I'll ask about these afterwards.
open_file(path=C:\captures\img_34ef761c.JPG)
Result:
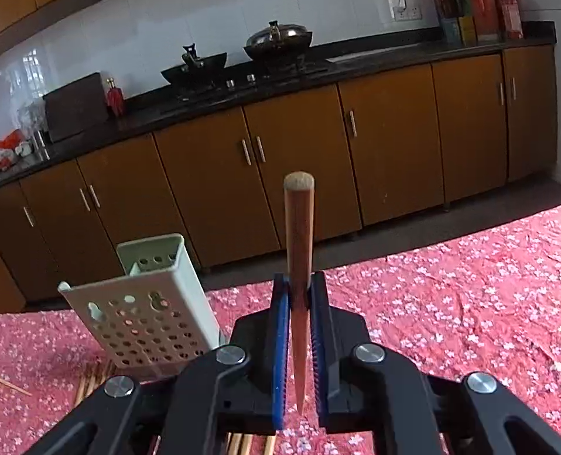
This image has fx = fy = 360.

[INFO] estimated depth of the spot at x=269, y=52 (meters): 1.44
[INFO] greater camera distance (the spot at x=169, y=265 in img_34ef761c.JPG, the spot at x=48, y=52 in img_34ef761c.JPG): spot at x=48, y=52 in img_34ef761c.JPG
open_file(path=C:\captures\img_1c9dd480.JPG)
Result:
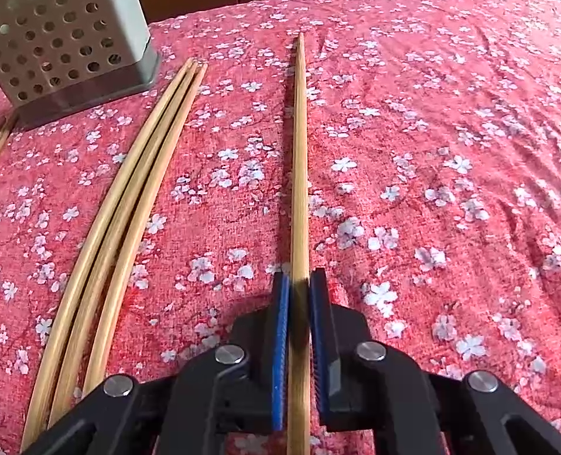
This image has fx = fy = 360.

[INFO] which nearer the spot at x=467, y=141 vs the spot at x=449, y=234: spot at x=449, y=234
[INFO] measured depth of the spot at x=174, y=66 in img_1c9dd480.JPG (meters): 0.25
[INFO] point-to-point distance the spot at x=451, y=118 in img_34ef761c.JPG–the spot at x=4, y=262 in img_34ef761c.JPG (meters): 2.41
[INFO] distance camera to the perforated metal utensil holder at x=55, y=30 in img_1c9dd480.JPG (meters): 0.18
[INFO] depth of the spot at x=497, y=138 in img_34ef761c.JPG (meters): 1.45
